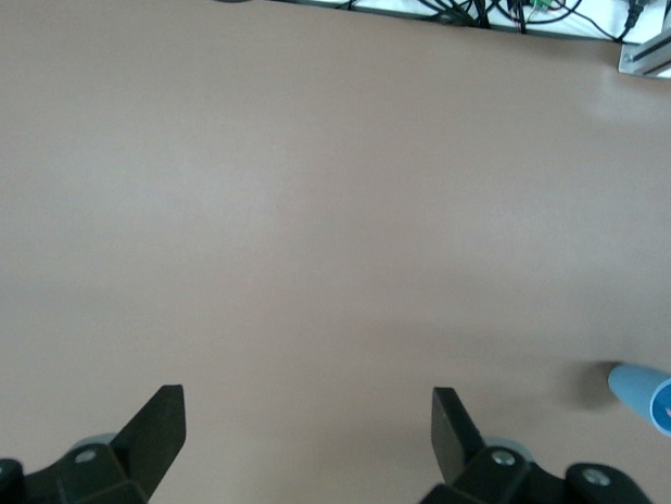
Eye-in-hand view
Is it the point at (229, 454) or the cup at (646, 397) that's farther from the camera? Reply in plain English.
Of the point at (229, 454) and the cup at (646, 397), the one farther from the camera is the point at (229, 454).
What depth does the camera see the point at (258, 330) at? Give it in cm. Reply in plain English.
The estimated depth of the point at (258, 330) from the camera is 64.7 cm.
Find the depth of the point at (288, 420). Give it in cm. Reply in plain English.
The range from the camera to the point at (288, 420) is 65.3 cm.
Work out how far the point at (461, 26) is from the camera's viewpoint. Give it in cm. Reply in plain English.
The range from the camera to the point at (461, 26) is 63.1 cm.
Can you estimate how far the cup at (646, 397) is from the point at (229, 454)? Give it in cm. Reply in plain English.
The real-world distance between the point at (229, 454) and the cup at (646, 397) is approximately 60.6 cm.
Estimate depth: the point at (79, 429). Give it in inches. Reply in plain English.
The range from the camera to the point at (79, 429) is 25.6 in.
